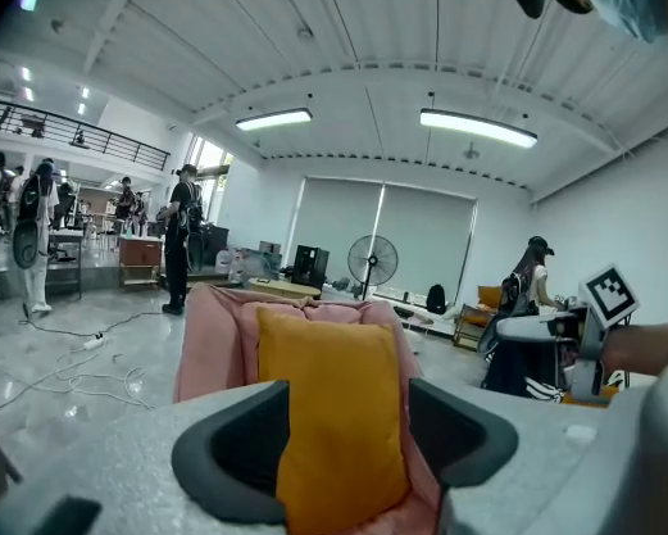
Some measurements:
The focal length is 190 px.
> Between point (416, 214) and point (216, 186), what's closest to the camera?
point (416, 214)
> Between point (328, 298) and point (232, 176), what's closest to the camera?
point (328, 298)
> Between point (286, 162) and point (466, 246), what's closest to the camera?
point (466, 246)
